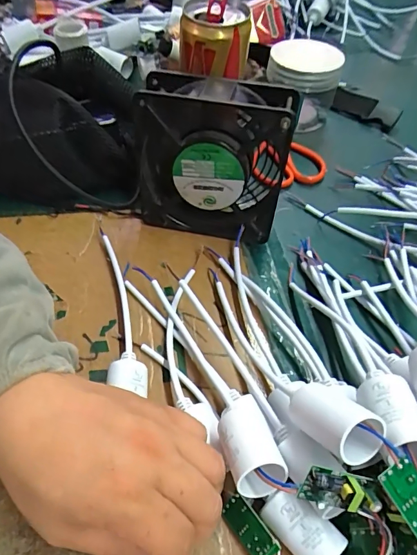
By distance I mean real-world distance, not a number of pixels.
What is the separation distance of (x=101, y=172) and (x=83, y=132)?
0.123 feet

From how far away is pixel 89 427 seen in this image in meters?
0.185

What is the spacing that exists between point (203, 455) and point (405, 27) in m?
0.871

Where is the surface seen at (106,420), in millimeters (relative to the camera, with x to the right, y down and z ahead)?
(-50, 71, 191)

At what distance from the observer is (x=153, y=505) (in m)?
0.173

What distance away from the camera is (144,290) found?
0.338 meters

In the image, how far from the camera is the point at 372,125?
56.0 cm

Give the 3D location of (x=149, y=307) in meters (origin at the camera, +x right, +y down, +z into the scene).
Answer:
(-0.049, 0.026, 0.334)

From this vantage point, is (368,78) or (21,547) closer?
(21,547)

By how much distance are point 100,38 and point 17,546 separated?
1.954 ft

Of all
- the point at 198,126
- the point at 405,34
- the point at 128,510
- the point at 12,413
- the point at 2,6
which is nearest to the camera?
the point at 128,510

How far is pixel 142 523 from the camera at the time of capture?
0.552ft

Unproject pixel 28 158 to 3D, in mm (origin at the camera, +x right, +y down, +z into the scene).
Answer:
(-171, -109, 402)

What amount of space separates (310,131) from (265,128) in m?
0.247

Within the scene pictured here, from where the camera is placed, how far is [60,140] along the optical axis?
1.321ft

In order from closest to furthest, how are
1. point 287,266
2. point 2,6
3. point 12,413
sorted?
point 12,413 < point 287,266 < point 2,6

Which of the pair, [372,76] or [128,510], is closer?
[128,510]

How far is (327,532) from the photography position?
0.681 ft

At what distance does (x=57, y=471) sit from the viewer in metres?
0.171

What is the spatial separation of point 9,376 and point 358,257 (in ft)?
1.071

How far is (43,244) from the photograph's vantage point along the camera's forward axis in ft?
1.253

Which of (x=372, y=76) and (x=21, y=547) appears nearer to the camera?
(x=21, y=547)

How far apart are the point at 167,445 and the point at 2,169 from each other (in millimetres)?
341
